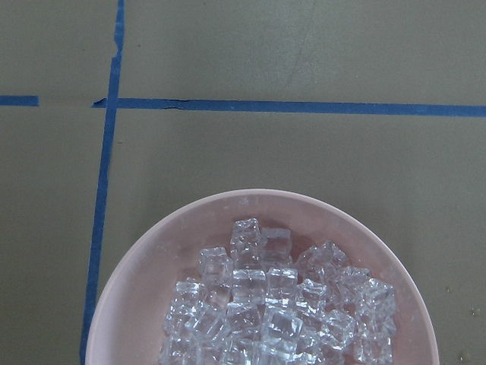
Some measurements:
Estimate depth: the ice at <281, 279>. Use centimetres. -> 25.9 cm.
Would the ice at <281, 279> go between two walls 5 cm apart? Yes or no? -> Yes.
